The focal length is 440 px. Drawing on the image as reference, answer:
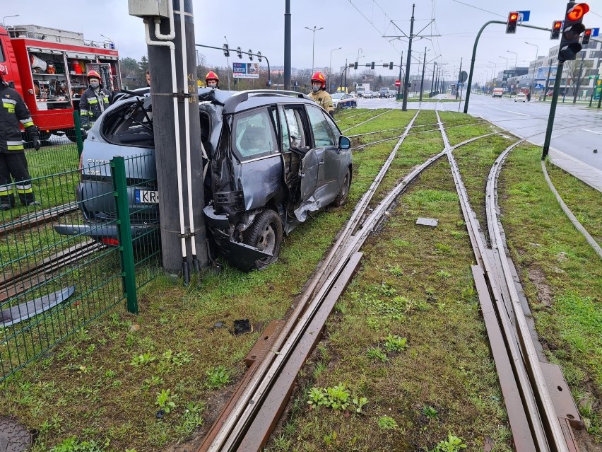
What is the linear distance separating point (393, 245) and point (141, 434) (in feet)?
12.8

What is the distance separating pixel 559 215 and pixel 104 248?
6650 mm

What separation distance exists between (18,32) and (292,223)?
12814mm

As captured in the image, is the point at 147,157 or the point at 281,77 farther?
the point at 281,77

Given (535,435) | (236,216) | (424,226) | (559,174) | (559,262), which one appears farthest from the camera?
(559,174)

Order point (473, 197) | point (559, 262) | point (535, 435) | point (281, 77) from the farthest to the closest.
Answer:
point (281, 77) > point (473, 197) > point (559, 262) > point (535, 435)

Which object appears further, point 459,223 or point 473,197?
point 473,197

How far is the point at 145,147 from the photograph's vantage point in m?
4.50

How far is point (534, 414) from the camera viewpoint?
282cm

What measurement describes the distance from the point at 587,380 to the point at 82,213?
4448mm

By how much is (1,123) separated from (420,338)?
6.79 metres

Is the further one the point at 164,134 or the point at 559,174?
the point at 559,174

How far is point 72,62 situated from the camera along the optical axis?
15.0 meters

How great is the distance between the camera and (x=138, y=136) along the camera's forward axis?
478cm

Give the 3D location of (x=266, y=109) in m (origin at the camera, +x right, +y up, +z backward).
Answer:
(-0.39, 1.33, -5.02)

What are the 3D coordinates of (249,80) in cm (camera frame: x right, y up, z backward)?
(-683, 1930, -5869)

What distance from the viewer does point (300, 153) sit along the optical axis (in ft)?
17.6

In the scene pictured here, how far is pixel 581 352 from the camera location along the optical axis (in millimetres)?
3525

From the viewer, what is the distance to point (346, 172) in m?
7.37

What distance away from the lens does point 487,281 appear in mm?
4723

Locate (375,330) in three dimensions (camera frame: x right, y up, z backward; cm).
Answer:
(64, -90, -379)

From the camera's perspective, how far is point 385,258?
17.6 ft

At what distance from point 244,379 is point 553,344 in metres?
2.56
